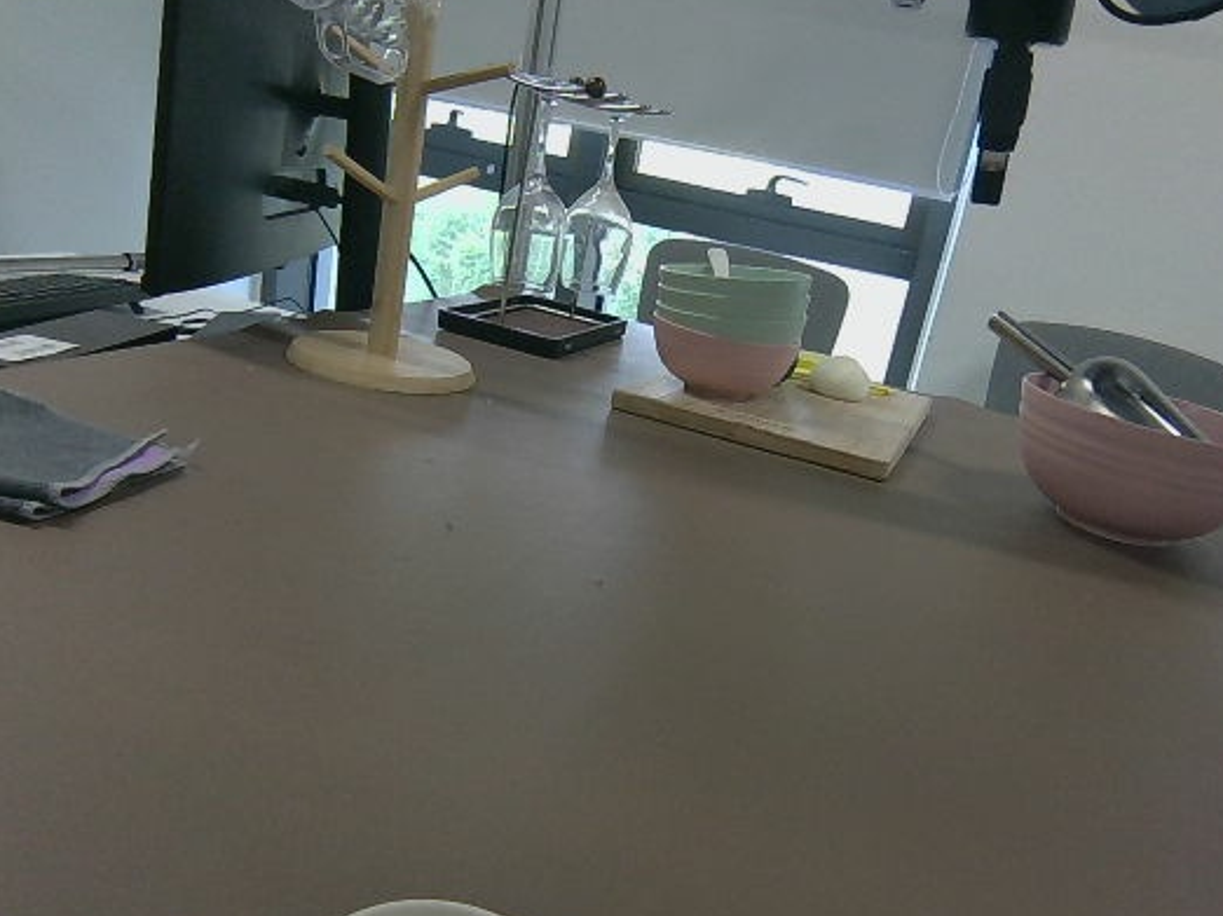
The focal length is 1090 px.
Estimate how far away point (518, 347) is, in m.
1.051
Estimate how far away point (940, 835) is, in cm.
40.4
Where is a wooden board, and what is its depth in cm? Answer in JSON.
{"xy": [861, 439], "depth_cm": 90.5}
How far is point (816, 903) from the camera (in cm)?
35.4
